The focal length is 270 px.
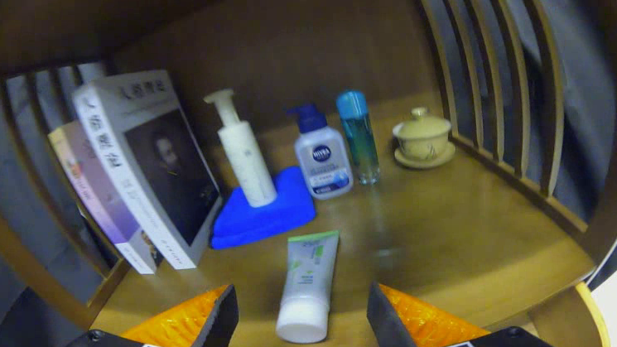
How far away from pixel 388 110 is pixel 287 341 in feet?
1.218

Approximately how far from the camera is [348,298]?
0.194 meters

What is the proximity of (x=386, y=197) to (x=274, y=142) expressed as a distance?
0.204 m

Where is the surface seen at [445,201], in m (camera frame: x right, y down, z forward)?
(0.149, 0.034, 0.269)

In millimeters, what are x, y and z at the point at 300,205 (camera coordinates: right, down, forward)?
(-9, 42, 306)

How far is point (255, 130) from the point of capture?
16.31 inches

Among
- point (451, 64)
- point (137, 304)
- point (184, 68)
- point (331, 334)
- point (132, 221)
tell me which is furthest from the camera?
point (184, 68)

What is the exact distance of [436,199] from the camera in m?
0.278

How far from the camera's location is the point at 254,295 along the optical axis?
0.223 meters

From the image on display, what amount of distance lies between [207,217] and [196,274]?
9.8cm

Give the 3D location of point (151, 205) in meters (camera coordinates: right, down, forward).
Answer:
(-0.161, 0.037, 0.244)

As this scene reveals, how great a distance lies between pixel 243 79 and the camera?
0.379 m

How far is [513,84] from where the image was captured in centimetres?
19.6

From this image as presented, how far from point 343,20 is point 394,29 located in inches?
3.06

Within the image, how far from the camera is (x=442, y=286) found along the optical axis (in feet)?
0.569

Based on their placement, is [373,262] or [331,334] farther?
[373,262]

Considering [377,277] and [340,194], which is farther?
[340,194]

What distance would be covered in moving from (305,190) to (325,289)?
183 mm

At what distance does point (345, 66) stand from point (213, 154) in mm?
261

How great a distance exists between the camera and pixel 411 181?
32.6 centimetres

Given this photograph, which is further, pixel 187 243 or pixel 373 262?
pixel 187 243

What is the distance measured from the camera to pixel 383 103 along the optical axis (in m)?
0.392

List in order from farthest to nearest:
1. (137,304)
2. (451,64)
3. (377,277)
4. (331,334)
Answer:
(451,64) → (137,304) → (377,277) → (331,334)
